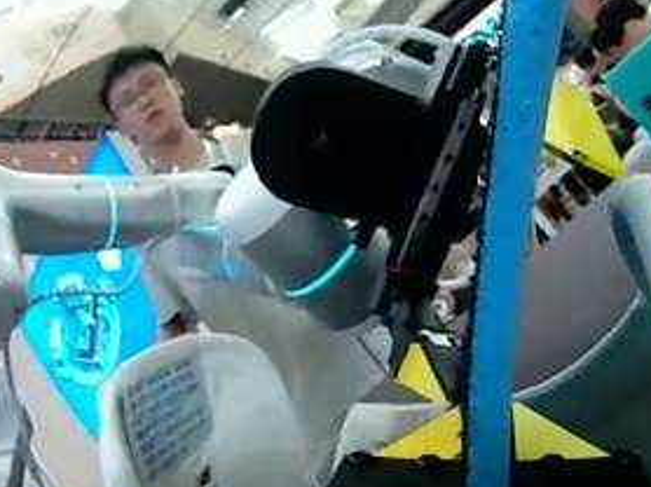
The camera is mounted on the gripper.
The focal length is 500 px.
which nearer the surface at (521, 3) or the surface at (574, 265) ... surface at (521, 3)
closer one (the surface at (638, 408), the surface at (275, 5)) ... surface at (638, 408)
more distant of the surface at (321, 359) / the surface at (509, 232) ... surface at (321, 359)
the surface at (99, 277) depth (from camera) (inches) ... 63.2
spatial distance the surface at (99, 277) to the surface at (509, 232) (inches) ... 69.2
